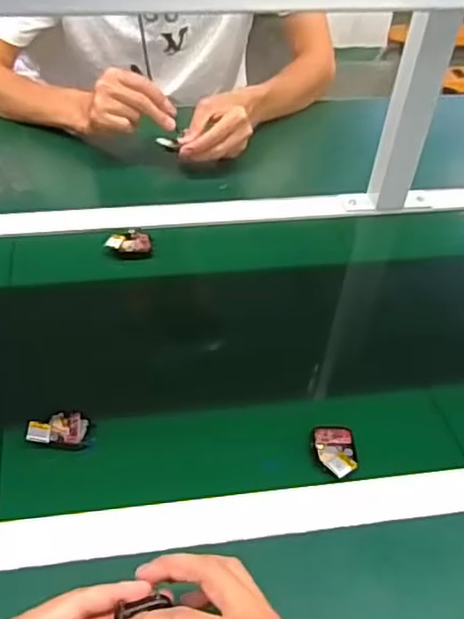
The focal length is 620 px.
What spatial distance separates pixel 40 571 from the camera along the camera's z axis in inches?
17.11

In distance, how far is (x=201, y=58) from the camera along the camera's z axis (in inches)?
41.44

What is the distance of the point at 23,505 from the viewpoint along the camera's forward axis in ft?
1.648

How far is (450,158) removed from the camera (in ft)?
4.104

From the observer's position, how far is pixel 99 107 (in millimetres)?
830

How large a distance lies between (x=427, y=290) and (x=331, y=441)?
0.368 meters

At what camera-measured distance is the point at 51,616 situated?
0.352 meters

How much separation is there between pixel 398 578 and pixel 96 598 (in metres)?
0.234

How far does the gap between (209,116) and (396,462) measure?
0.524 metres

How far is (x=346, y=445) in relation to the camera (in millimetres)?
540

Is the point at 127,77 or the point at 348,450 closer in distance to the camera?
the point at 348,450

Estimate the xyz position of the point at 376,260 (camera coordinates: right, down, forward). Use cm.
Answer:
(19.8, -6.2, 89.0)

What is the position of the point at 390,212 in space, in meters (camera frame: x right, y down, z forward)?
(0.200, -0.118, 0.831)

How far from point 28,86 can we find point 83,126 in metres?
0.122

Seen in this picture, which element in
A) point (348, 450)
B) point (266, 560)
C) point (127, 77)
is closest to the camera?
point (266, 560)

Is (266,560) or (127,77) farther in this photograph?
(127,77)

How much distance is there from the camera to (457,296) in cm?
80.6

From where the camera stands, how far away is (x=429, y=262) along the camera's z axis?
849 millimetres

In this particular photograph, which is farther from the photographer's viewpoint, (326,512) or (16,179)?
(16,179)

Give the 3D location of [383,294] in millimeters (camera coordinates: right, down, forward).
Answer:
(209, -16, 887)

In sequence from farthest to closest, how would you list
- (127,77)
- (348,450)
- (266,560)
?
(127,77)
(348,450)
(266,560)

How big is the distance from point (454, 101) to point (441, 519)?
0.942 m

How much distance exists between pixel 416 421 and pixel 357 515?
12.9cm
